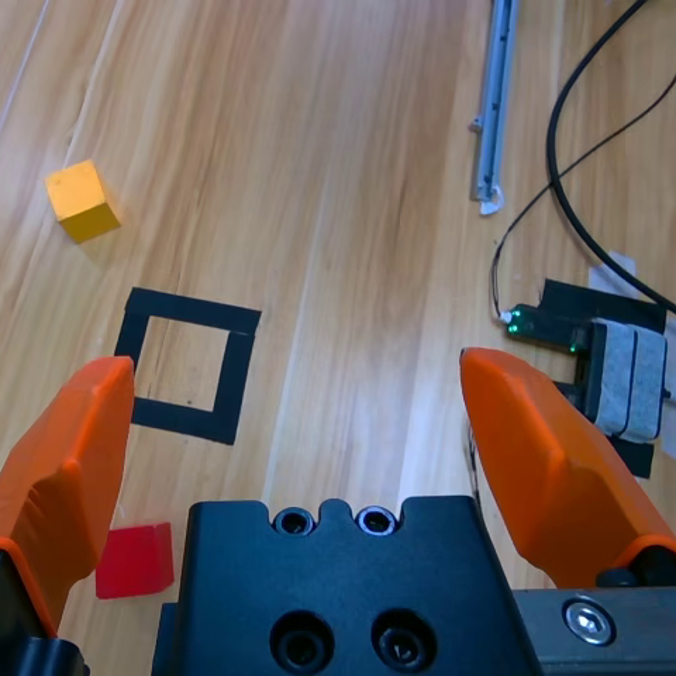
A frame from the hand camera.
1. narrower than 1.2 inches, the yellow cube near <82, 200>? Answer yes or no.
no
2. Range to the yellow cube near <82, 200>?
16.0 inches
